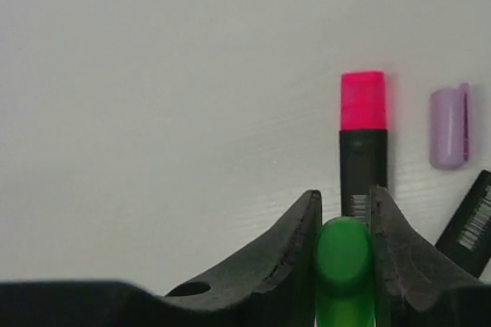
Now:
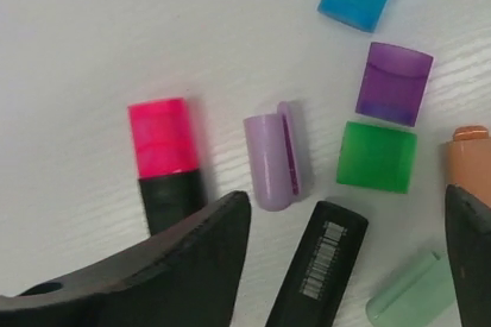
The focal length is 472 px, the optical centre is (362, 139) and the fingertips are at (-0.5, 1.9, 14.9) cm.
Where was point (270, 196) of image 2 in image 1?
[445, 157]
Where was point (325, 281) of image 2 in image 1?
[480, 236]
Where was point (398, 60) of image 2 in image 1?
out of view
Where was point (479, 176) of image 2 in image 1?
out of view
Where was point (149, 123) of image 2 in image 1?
[354, 88]
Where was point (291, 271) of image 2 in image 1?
[454, 221]
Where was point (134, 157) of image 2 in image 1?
[339, 113]
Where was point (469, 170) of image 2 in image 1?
out of view
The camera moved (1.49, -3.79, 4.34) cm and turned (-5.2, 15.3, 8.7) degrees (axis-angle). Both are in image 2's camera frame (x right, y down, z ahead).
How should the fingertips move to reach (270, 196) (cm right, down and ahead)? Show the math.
In image 1: (445, 157)
Lens distortion: small
Without the rotation = (445, 157) rotated by (5.2, -15.3, -8.7) degrees = (317, 111)
Shift in y = 111 − 196 = -85 px
Pixels from centre = 111 − 139 = -28 px
Depth = (focal length × move down − pixels from centre × move ahead) ÷ shift = (472 × (-3.79) − (-28) × 4.34) ÷ (-85) = (-1788.88 − (-121.52)) ÷ (-85) = -1667.36 ÷ (-85) = 19.6 cm
Right of the camera = (x − centre x) × depth ÷ focal length = (270 − 362) × 19.6 ÷ 472 = -3.8 cm
Down from the camera = (y − centre y) × depth ÷ focal length = (196 − 139) × 19.6 ÷ 472 = 2.4 cm
From the fingertips = (right, down, depth) − fingertips = (-3.8, 2.4, 19.6) − (-0.5, 1.9, 14.9) = (-3.3, 0.5, 4.7) cm
Is that point where the fingertips would close? no
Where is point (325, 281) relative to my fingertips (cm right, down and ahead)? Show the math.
In image 1: (480, 236)
Lens distortion: small
Without the rotation = (480, 236) rotated by (5.2, -15.3, -8.7) degrees = (361, 181)
Shift in y = 181 − 281 = -100 px
Pixels from centre = 181 − 139 = 42 px
Depth = (focal length × move down − pixels from centre × move ahead) ÷ shift = (472 × (-3.79) − 42 × 4.34) ÷ (-100) = (-1788.88 − 182.28) ÷ (-100) = -1971.16 ÷ (-100) = 19.7 cm
Right of the camera = (x − centre x) × depth ÷ focal length = (325 − 362) × 19.7 ÷ 472 = -1.5 cm
Down from the camera = (y − centre y) × depth ÷ focal length = (281 − 139) × 19.7 ÷ 472 = 5.9 cm
From the fingertips = (right, down, depth) − fingertips = (-1.5, 5.9, 19.7) − (-0.5, 1.9, 14.9) = (-1.0, 4.0, 4.8) cm
Is that point where the fingertips would close? no
